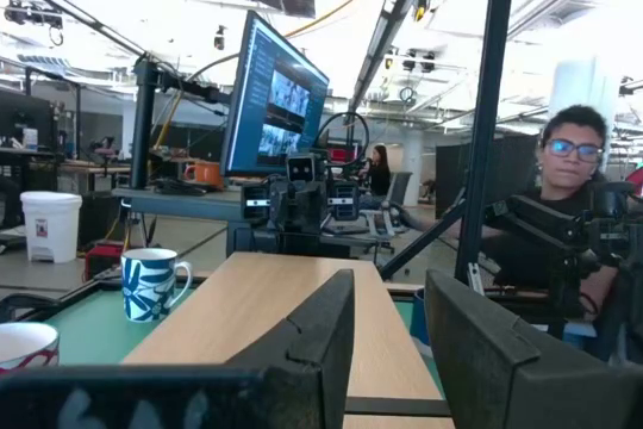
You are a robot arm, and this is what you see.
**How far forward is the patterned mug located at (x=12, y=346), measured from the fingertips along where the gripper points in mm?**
167 millimetres

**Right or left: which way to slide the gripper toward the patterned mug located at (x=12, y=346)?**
Left

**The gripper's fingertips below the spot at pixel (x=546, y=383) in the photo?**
No

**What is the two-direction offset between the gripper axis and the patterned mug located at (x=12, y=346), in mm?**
299 millimetres to the left / 155 millimetres down

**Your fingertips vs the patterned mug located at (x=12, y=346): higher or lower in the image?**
Higher

